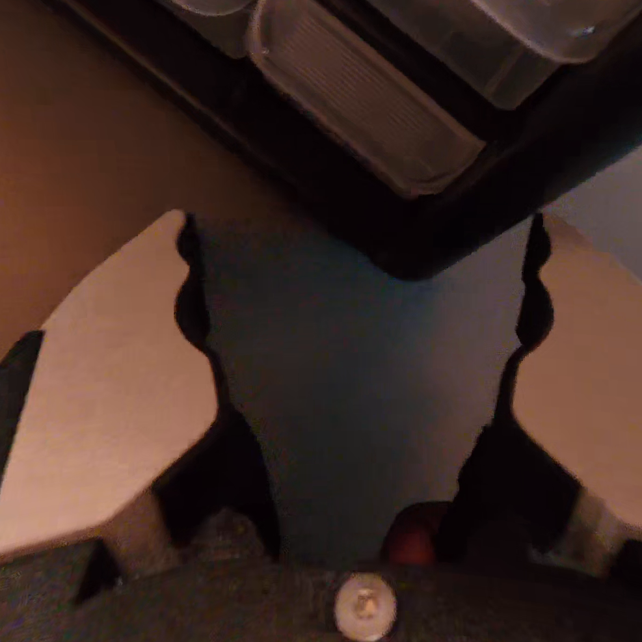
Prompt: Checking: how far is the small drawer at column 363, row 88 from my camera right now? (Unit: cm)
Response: Maybe 10.1 cm.

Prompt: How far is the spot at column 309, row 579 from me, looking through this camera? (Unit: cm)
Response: Roughly 5.7 cm from the viewpoint.

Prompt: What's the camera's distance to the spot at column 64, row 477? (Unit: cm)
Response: It's roughly 7.2 cm from the lens.

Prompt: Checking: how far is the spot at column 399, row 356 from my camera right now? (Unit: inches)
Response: It's 6.0 in away.

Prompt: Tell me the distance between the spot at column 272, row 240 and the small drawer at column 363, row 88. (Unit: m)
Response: Looks like 0.059 m.

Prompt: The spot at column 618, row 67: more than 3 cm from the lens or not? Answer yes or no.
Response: Yes.

